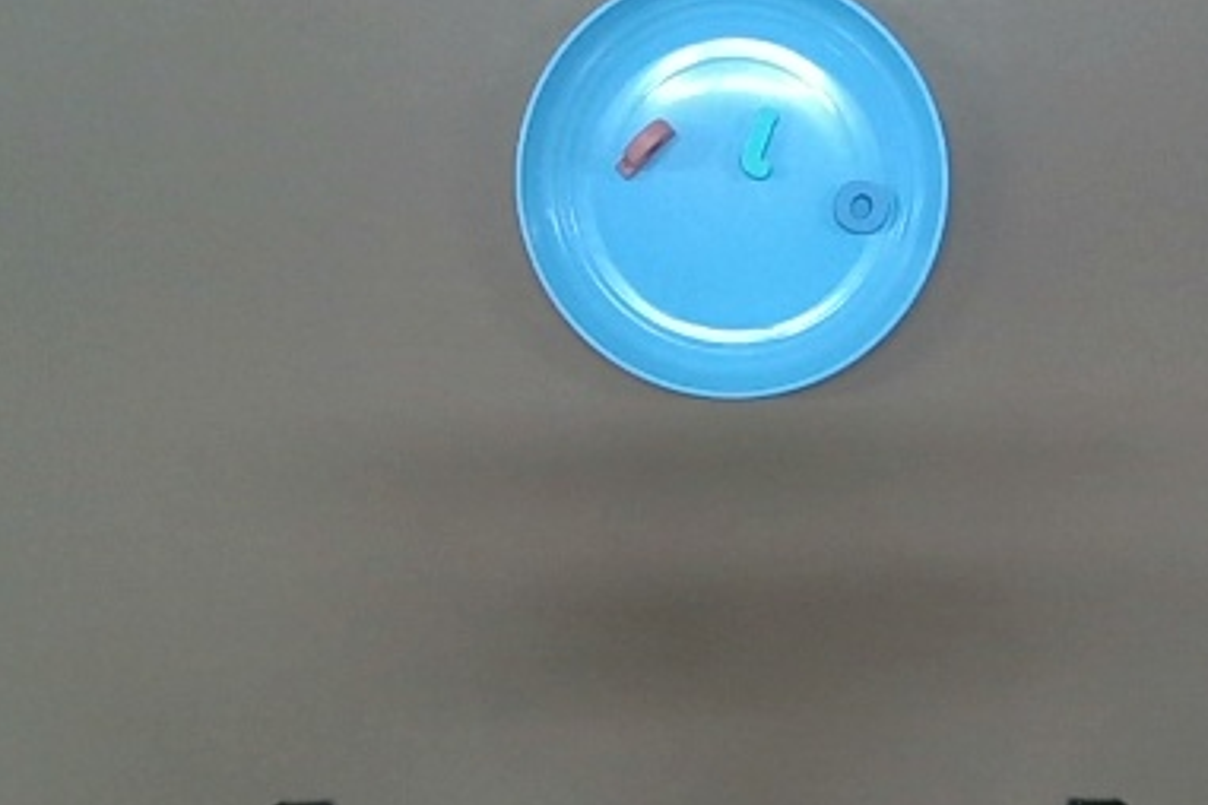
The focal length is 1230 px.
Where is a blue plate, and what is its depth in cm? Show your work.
Location: (733, 156)
Edge pixels: (518, 182), (946, 182)
Span in the image = 946 − 518 = 428 px
True span ≈ 19.6 cm
Depth = focal length × true span ÷ span in the image = 1230 × 19.6 ÷ 428 = 56.3 cm
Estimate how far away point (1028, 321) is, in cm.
59.8
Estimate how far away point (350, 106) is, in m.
0.58
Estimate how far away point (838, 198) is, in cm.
58.0
